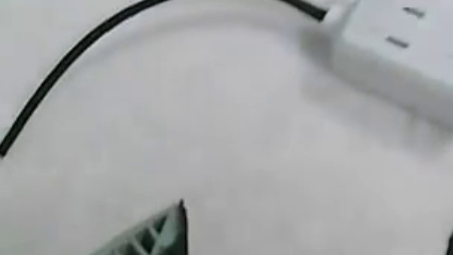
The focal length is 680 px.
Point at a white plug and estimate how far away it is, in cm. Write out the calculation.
Pixel: (432, 61)
Edges: (394, 99), (435, 10)
Size in pixels = √((435 − 394)² + (99 − 10)²) = 98 px
True size ≈ 2.7 cm
Depth = focal length × true size / size in pixels = 680 × 2.7 / 98 = 18.7 cm
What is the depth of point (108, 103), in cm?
19.9
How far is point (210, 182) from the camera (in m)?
0.19
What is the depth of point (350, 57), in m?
0.19
